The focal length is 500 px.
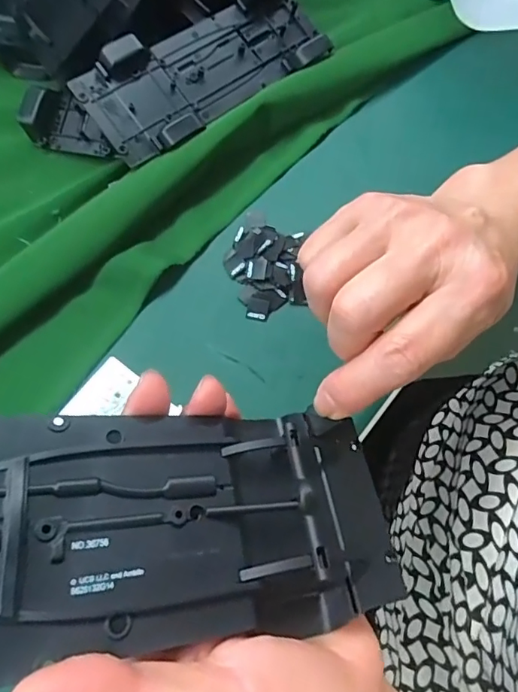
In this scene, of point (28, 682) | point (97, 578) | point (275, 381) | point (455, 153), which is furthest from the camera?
point (455, 153)

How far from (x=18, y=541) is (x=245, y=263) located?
22.5 cm

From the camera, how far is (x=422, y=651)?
32.6cm

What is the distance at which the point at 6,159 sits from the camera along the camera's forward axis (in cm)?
36.1

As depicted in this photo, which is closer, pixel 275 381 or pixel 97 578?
pixel 97 578

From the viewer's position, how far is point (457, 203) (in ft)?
0.70

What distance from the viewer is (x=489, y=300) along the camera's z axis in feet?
0.58

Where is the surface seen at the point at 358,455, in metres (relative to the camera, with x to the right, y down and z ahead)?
(0.044, 0.046, 0.223)

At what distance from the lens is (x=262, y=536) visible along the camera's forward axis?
180 mm

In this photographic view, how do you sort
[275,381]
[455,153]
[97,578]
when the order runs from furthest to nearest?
[455,153] > [275,381] > [97,578]

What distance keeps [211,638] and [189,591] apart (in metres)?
0.01

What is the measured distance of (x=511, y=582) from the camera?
250 mm

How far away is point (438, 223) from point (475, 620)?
214 millimetres

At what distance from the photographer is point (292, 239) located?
1.104ft

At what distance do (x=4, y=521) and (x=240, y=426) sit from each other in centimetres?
9.6

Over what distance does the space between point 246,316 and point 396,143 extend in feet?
0.68

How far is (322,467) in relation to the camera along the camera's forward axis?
21.1cm

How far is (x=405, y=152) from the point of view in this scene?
1.331 feet

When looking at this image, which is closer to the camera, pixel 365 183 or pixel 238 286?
pixel 238 286

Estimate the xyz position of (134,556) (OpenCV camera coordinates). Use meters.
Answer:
(-0.037, 0.062, 0.160)

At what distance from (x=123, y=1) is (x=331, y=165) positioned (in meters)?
0.20

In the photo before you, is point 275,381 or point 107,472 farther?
point 275,381

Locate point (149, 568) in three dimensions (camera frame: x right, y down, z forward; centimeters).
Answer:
(-3.3, 6.5, 16.0)
